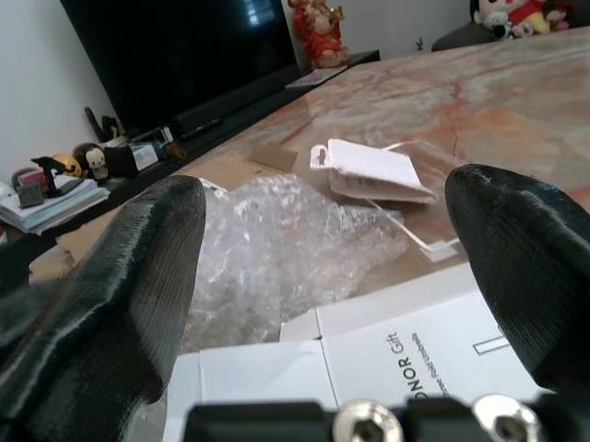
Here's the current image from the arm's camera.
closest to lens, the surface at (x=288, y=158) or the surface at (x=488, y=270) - the surface at (x=488, y=270)
